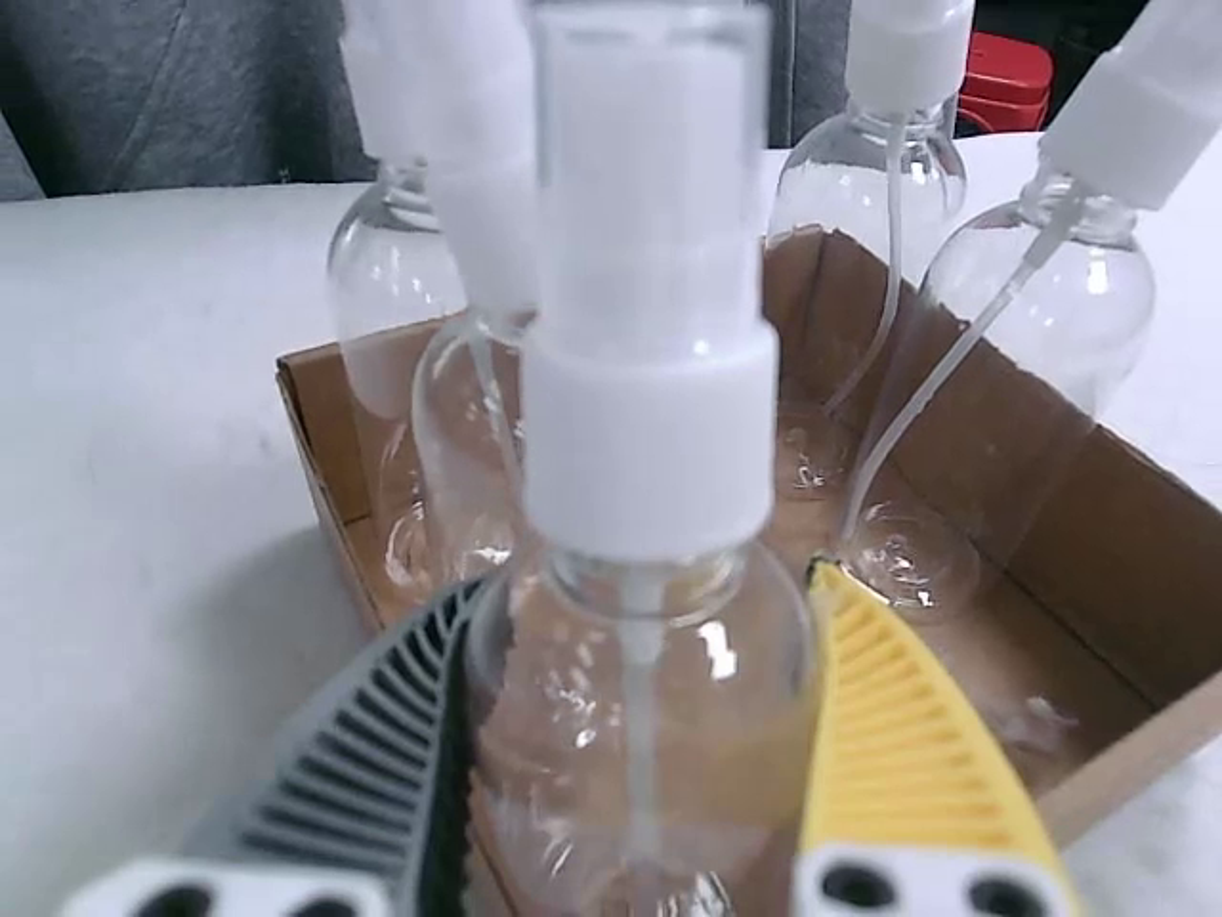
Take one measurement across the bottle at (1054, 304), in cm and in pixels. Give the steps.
Physical span ≈ 4.4 cm
Opposite edges: (951, 239), (1136, 357)
Span in pixels = √((1136 - 951)² + (357 - 239)²) = 219 px
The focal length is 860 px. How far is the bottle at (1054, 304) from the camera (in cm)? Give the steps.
Distance from the camera = focal length · physical span / span in pixels = 860 · 4.4 / 219 = 17.3 cm
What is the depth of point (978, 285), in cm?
18.1
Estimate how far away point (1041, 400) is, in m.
0.19
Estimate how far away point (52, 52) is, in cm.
32.7
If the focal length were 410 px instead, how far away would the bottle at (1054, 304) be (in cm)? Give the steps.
Distance from the camera = focal length · physical span / span in pixels = 410 · 4.4 / 219 = 8.2 cm
